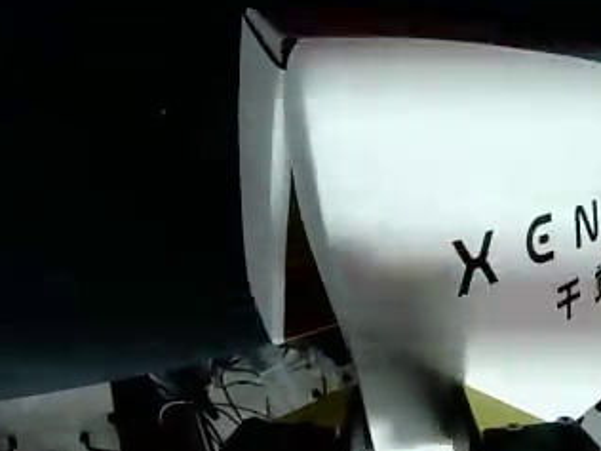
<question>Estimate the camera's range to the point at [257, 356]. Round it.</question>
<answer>Around 45 inches</answer>
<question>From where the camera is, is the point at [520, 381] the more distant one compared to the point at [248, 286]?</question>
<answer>No</answer>
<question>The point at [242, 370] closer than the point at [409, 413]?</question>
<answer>No</answer>
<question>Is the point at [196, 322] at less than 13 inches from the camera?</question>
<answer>Yes</answer>
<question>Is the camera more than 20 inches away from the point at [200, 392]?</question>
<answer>Yes</answer>
